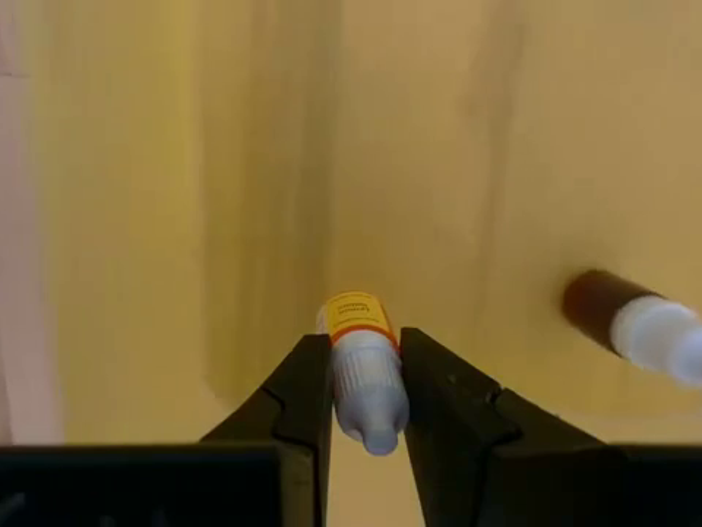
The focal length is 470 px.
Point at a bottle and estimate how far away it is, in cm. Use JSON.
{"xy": [639, 324], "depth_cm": 10.6}
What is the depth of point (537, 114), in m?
0.124
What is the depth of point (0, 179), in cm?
11.9
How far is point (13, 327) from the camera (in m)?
0.129
